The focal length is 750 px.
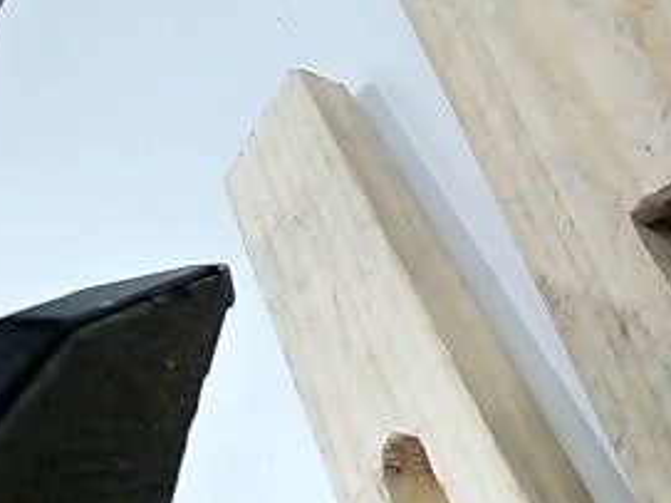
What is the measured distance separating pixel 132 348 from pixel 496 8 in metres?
0.085

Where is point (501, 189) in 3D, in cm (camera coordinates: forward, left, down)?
(12.1, -2.7, -1.0)

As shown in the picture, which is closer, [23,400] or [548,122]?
[23,400]

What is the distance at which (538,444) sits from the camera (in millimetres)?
112

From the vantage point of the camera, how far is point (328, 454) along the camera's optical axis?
0.137m

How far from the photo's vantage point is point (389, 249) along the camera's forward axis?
0.509ft

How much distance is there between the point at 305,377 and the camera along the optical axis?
6.05 inches

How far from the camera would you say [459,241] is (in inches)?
6.22

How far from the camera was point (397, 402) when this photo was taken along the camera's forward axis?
0.127 metres

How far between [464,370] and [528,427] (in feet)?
0.045

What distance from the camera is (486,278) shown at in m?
0.151

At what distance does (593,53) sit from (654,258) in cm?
3.6

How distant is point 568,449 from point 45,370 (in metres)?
0.094

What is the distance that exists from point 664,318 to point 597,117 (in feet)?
0.110

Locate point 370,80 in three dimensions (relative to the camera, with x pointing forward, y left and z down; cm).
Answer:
(19.5, -0.9, -4.4)

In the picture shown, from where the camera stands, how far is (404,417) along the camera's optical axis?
0.125 metres

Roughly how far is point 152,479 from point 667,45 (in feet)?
0.292

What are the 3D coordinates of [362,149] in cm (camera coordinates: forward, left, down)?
(17.6, -0.6, -2.3)

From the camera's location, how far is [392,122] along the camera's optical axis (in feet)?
0.604
